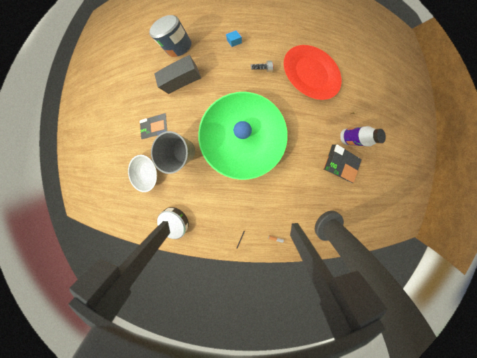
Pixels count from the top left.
Tell me the distance from the viewpoint to the cup at x=171, y=152.
=> about 35.4 cm
Sideways adjustment for the bottle at x=362, y=136?
=> 26.4 cm right
Checking alignment with the ball at x=242, y=130: does the arm go left or right?
=> right
From the wrist camera view, how far is the battery at x=275, y=238 from the fingertips?
=> about 32.2 cm
Lining up with the cup at x=171, y=152 — what's the left/right and up/down move for the gripper?
=> 15.8 cm left, then 5.1 cm up
would 10 cm of forward travel leave the gripper short of the bowl at x=250, y=150
Return a boolean.
=> true
